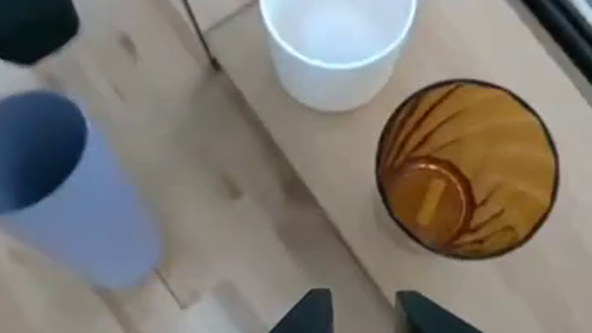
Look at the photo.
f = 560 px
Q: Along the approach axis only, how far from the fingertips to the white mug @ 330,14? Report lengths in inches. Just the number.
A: 12.2
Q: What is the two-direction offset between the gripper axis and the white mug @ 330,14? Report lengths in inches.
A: left 0.2, up 2.0
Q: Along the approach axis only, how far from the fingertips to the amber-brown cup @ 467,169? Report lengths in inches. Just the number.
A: 10.2
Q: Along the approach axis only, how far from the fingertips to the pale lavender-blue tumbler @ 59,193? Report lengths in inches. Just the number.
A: 6.4
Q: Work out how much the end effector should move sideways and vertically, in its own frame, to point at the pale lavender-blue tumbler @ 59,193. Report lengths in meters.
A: left 0.139, down 0.028
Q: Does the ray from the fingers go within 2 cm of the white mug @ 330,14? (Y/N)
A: N
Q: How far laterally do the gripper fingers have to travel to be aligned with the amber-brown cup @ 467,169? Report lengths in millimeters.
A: right 84
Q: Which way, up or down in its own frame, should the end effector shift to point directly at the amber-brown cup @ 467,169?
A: down
